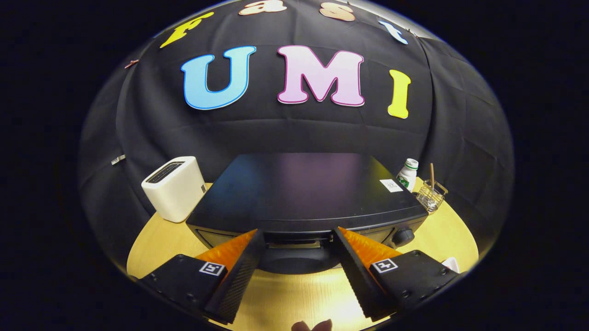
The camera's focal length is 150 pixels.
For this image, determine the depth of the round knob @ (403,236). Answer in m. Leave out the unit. 0.151
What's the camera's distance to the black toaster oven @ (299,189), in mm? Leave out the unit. 208
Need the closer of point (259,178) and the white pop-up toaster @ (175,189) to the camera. point (259,178)
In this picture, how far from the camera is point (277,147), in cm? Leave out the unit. 61.3
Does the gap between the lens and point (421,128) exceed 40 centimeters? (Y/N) Y
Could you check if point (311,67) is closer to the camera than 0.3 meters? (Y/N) N
